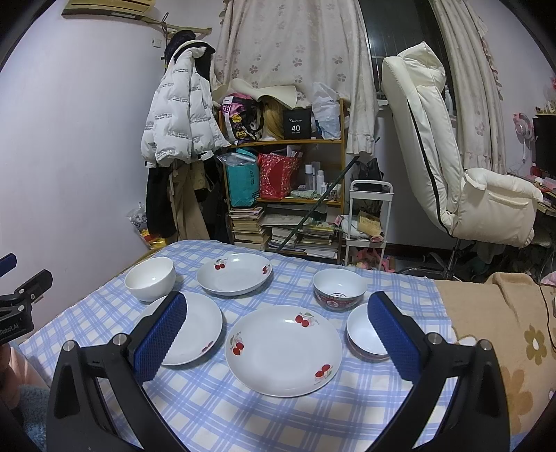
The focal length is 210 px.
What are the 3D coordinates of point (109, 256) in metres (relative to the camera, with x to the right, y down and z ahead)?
(-1.075, 0.162, 1.065)

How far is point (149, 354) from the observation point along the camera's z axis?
0.205ft

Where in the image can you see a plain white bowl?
[150,278]

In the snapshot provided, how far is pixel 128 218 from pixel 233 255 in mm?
1044

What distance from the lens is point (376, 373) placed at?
0.256 meters

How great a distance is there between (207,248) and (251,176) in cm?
59.4

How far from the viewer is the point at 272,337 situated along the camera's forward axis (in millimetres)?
350

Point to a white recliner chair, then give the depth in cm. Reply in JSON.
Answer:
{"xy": [452, 167], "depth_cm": 50.5}

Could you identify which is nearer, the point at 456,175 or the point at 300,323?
the point at 300,323

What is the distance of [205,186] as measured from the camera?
4.184ft

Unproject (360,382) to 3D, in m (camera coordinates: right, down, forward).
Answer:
(0.126, 0.230, 0.249)

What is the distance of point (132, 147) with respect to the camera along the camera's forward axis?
1109 millimetres

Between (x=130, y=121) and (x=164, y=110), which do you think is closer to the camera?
(x=164, y=110)

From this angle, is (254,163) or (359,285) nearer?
(359,285)

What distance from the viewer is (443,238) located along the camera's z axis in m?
1.159

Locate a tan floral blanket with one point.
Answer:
(497, 323)

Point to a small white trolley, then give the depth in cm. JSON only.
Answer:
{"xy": [370, 216], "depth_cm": 101.6}

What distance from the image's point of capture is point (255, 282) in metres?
0.499

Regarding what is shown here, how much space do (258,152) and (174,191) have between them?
54.8 cm

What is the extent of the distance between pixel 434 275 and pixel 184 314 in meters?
1.304

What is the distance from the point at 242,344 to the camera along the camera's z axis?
330 mm
